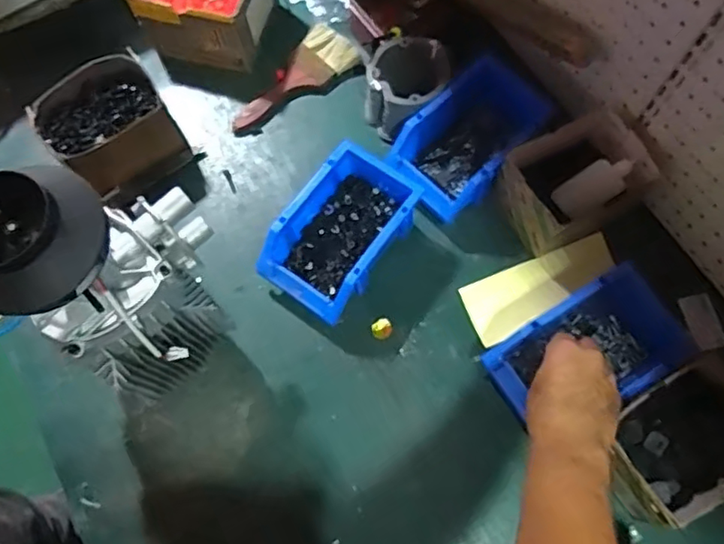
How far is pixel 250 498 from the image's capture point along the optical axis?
24.49 inches

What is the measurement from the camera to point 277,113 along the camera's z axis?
0.77 m

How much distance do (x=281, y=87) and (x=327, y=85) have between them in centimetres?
6.3

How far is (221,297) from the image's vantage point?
69.5 centimetres

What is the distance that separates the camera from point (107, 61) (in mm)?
692

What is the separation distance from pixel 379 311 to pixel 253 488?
240 mm

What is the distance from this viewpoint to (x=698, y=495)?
1.791 ft

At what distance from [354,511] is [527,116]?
20.10 inches

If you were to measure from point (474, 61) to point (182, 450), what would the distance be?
0.56 m

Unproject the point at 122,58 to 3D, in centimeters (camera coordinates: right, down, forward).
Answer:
(-29.0, -25.7, 69.5)

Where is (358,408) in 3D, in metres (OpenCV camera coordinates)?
(-0.004, 0.153, 0.647)

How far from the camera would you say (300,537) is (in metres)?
0.61

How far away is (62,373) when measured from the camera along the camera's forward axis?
2.183 feet

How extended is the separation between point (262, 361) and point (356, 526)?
206 millimetres

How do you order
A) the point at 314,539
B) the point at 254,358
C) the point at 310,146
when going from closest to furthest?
the point at 314,539 → the point at 254,358 → the point at 310,146

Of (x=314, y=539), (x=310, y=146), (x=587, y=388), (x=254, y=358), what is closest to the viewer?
(x=587, y=388)

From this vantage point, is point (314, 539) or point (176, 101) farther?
point (176, 101)

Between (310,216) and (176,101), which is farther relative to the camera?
(176,101)

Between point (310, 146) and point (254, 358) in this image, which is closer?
point (254, 358)

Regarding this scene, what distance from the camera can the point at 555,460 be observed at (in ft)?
1.44

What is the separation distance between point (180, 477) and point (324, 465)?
0.16m

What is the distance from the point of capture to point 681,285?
0.67m

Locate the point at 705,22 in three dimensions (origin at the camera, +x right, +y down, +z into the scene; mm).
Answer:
(308, -223, 516)
